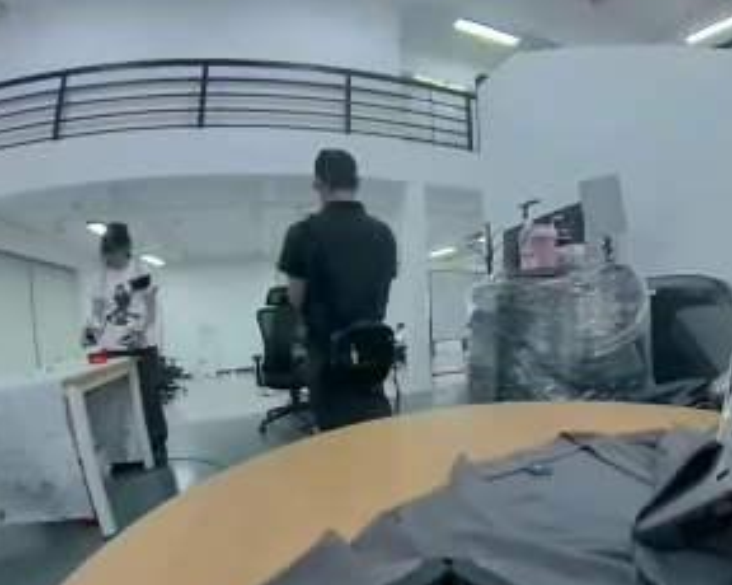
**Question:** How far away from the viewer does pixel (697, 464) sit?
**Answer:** approx. 20.0 cm

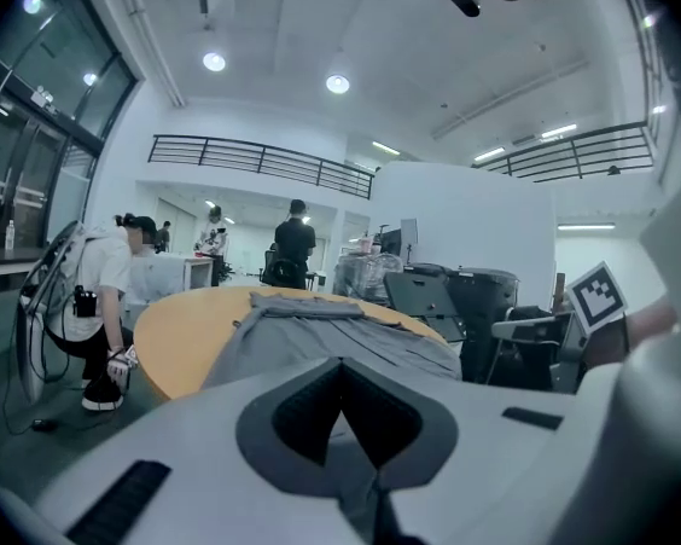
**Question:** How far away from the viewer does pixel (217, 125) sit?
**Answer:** approx. 337.2 cm

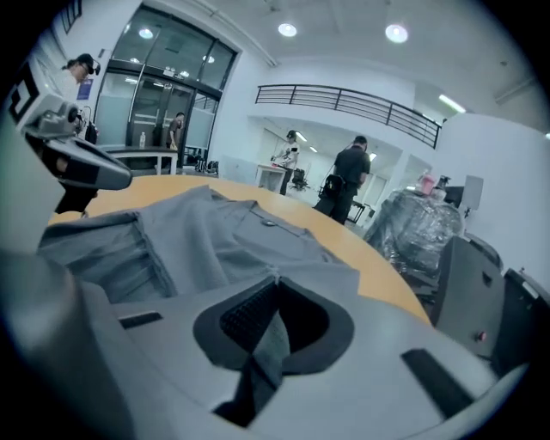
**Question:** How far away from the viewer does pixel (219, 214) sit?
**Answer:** approx. 27.9 cm

